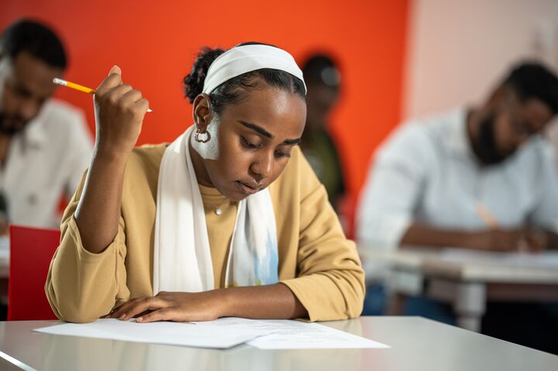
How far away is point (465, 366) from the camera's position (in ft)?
3.67

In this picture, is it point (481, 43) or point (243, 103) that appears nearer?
point (243, 103)

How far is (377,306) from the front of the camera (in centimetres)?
357

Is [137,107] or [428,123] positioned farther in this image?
[428,123]

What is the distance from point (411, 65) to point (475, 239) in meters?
2.67

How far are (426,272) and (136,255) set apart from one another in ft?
4.50

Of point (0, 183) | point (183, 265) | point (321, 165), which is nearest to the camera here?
point (183, 265)

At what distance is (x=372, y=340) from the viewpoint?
1.26 metres

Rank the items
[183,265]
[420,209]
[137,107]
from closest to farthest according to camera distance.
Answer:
[137,107] → [183,265] → [420,209]

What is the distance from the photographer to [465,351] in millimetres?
1222

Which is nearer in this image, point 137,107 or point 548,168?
point 137,107

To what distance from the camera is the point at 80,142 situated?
3199 millimetres

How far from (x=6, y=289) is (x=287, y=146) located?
35.5 inches

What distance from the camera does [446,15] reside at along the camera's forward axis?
5154 millimetres

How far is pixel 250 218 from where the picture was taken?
1.55 meters

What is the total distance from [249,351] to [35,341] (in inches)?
12.1

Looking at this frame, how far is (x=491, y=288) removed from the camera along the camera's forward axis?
8.10ft

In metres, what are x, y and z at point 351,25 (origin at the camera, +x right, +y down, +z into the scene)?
(0.50, -1.11, 5.12)

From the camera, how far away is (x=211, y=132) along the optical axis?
1.40 meters

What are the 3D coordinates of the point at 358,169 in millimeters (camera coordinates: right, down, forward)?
(566, -117, 5306)

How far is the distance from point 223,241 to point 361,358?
0.51 m

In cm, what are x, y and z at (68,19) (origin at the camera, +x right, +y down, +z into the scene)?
(-109, -86, 383)

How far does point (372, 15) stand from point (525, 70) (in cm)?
207
